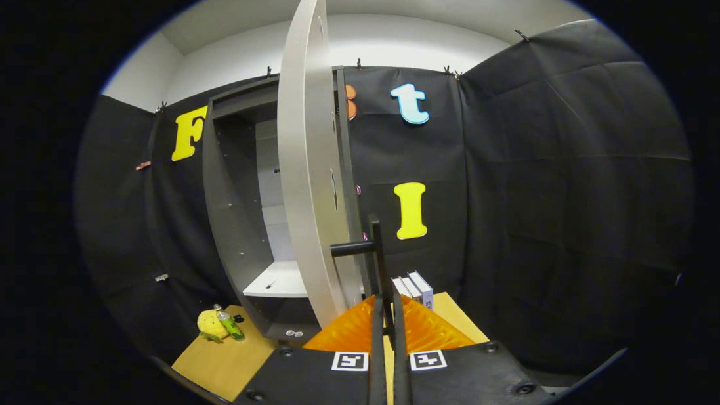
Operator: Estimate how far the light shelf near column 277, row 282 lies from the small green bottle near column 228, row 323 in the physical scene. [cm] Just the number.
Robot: 34.2
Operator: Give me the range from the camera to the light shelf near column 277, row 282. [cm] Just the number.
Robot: 53.7
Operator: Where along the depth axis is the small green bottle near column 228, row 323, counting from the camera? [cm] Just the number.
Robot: 54.1
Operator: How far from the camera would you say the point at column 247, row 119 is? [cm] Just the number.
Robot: 58.9
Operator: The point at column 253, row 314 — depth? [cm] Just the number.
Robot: 47.0
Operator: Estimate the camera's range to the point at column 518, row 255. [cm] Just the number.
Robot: 74.7
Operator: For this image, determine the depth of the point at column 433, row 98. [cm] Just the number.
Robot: 100.5
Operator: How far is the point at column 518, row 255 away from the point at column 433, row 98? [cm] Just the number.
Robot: 101.8
